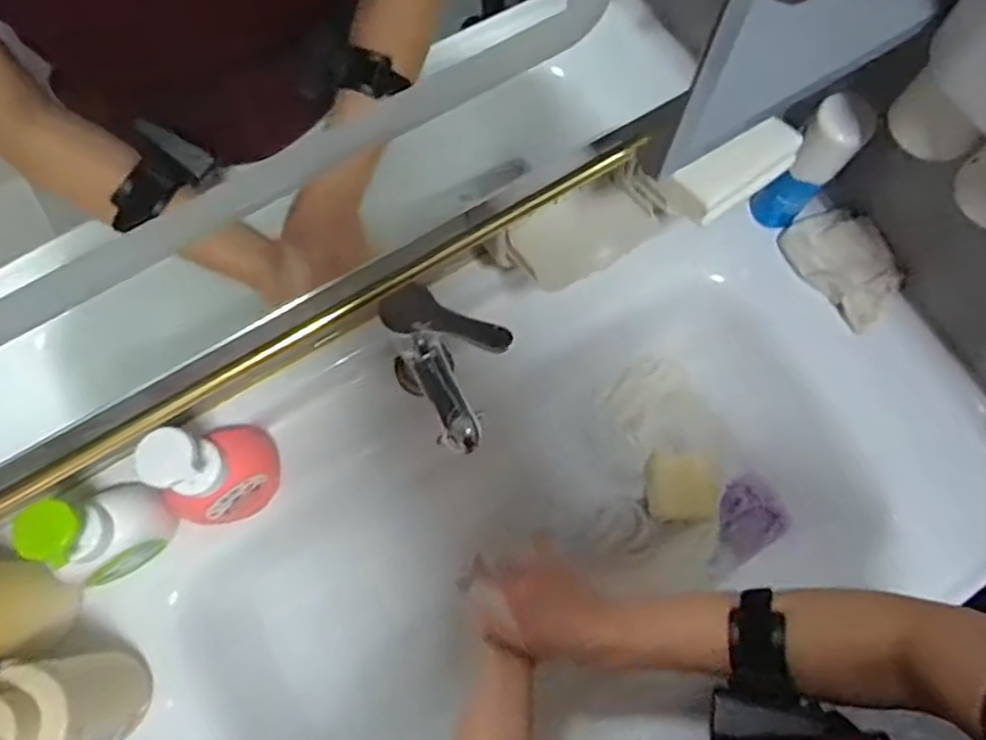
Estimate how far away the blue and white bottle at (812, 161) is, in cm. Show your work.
Endpoints: (864, 99), (756, 221)
Physical span ≈ 15.6 cm
Span in the image = √((864 - 756)² + (221 - 99)²) = 163 px
Focal length ≈ 670 px
Depth = focal length × physical span / span in the image = 670 × 15.6 / 163 = 64.1 cm
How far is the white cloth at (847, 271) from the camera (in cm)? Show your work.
Endpoints: (794, 222), (882, 312)
Physical span ≈ 12.9 cm
Span in the image = √((882 - 794)² + (312 - 222)²) = 126 px
Depth = focal length × physical span / span in the image = 670 × 12.9 / 126 = 68.6 cm
